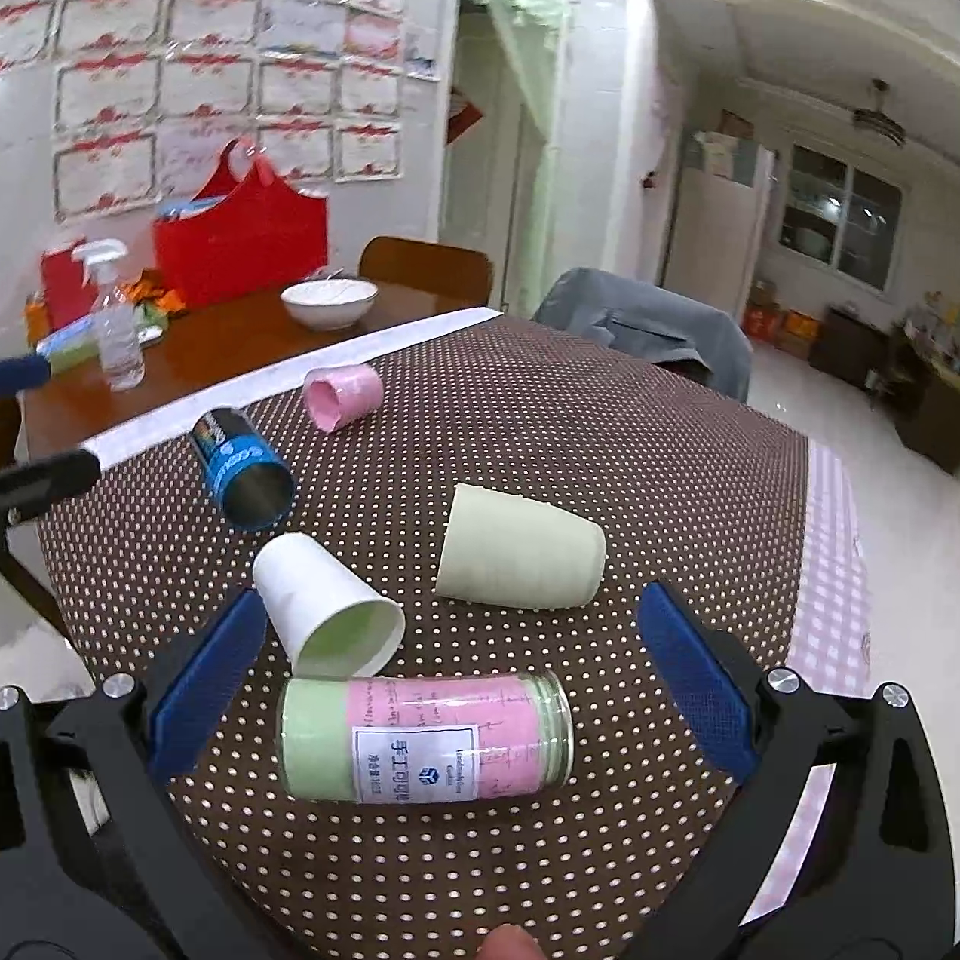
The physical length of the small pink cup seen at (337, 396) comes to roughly 8.8 cm.
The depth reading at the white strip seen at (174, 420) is 48.2 cm.
